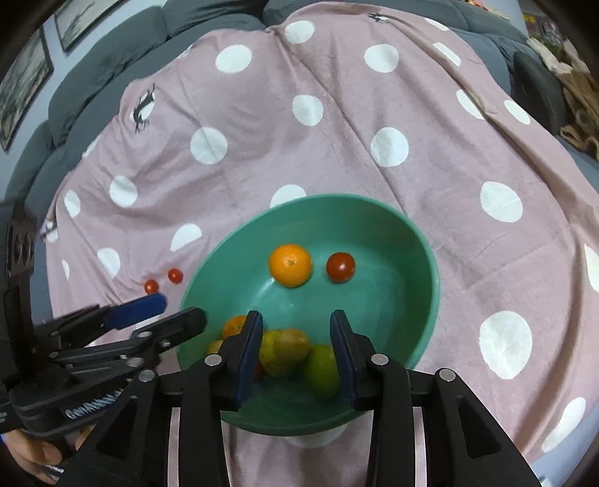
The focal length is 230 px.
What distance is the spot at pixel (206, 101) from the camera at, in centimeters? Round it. 31cm
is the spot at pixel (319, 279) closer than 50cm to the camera yes
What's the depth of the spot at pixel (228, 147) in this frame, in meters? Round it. 0.36m
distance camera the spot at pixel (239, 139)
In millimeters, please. 364mm
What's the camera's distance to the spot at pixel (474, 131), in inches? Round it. 9in
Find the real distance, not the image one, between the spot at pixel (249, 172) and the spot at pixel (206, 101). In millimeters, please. 162mm
